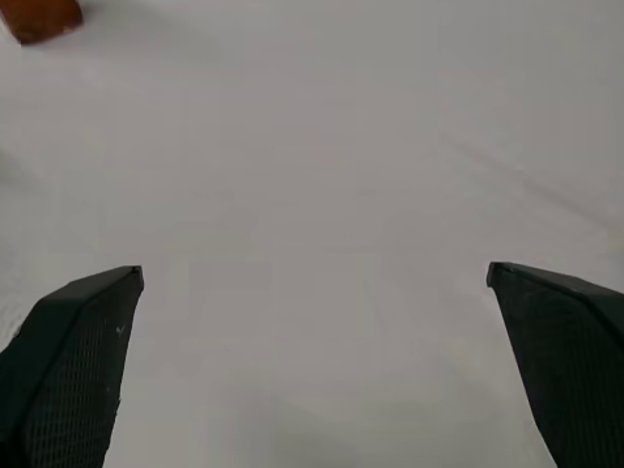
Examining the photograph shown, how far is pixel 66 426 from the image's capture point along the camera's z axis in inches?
2.48

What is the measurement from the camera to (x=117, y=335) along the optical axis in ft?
0.279

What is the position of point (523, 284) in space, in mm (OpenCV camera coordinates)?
(37, 9, 94)

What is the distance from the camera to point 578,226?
0.271m

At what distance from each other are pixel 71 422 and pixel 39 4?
1.245 feet

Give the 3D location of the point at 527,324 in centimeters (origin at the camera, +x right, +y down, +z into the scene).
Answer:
(3.7, 1.6, 9.2)

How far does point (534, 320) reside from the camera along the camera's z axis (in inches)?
3.55

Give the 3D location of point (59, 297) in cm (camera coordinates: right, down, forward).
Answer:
(-3.8, 1.0, 7.4)

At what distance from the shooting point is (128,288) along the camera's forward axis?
0.308 ft

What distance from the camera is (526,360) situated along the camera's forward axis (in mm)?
92

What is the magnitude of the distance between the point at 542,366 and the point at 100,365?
7.0cm

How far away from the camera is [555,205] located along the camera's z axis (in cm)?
27.9

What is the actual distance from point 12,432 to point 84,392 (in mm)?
16

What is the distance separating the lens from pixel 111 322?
82 mm

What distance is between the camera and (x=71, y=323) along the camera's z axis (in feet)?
0.220

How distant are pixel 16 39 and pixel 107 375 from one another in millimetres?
371
